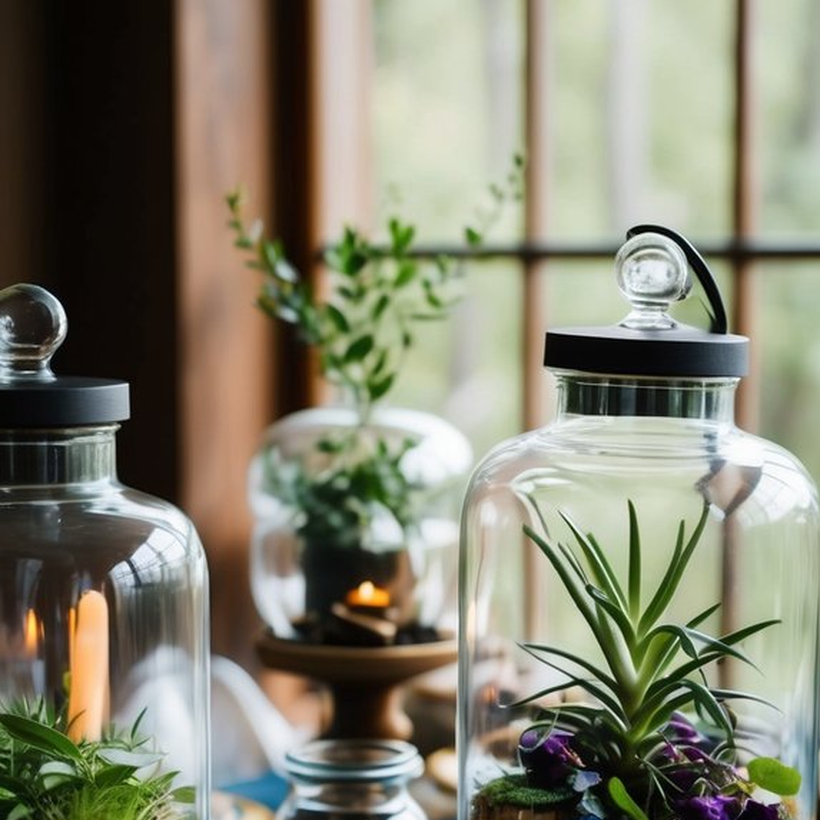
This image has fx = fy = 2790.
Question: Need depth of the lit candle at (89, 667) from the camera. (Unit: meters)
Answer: ~1.115 meters.

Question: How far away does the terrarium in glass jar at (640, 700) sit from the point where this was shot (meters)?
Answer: ~1.126 meters.

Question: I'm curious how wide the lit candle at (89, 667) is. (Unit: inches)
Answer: ~0.6 inches.

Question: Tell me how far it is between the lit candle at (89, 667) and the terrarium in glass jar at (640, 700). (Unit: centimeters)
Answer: ~22.1 centimeters.

